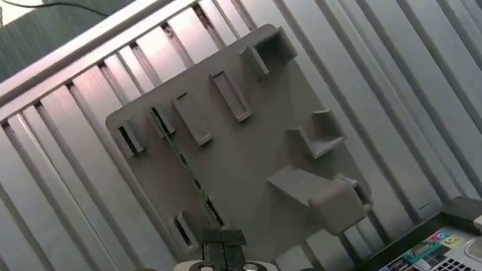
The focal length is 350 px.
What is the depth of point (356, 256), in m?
0.372
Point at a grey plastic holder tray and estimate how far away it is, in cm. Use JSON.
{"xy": [229, 145], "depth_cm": 36.4}
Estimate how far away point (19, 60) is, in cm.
119.2
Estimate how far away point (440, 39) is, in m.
0.382
